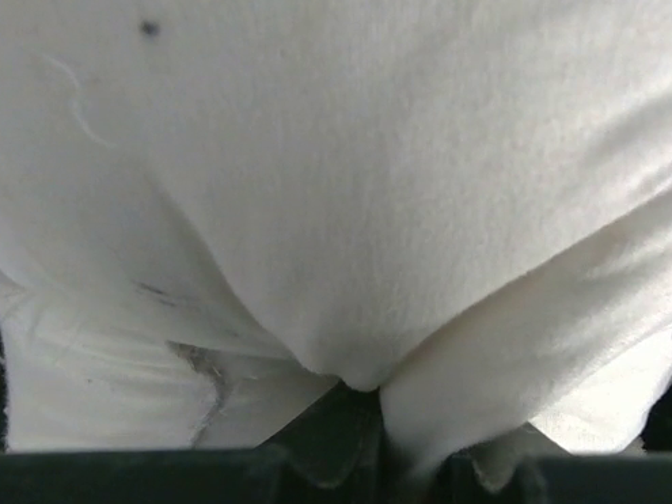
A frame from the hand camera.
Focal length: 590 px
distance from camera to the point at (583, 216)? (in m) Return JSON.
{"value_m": 0.092}

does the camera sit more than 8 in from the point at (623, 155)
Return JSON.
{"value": false}

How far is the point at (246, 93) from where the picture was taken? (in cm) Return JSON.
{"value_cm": 9.7}

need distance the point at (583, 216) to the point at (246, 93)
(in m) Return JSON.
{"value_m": 0.058}

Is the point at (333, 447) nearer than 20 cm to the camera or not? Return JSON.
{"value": true}

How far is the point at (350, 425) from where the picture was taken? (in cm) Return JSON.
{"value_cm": 8.7}

